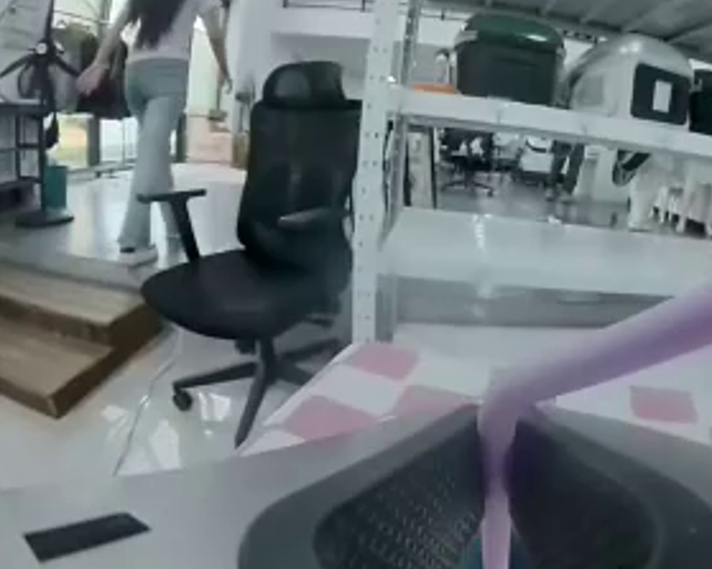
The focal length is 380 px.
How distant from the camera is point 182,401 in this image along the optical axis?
140.8 cm

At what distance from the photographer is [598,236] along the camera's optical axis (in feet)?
3.920

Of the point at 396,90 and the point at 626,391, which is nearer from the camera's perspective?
the point at 626,391

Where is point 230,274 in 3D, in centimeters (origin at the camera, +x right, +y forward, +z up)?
(-38.9, 128.1, 2.6)

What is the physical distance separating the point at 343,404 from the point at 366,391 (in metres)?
0.033

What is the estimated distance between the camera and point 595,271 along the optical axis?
2.708ft

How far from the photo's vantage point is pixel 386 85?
75.8 cm

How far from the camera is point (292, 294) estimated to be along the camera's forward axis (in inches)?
45.31

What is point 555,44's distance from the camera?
75.9cm

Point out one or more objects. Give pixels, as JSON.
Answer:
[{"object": "purple bendy straw", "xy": [631, 348]}]

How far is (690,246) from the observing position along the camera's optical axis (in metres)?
1.069

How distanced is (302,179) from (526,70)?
829 millimetres

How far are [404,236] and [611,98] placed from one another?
672 mm

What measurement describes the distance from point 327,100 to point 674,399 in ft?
4.264

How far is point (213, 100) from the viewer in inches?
224.04

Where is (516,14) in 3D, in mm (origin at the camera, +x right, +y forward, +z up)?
(495, 1062, 950)

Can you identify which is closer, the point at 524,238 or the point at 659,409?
the point at 659,409
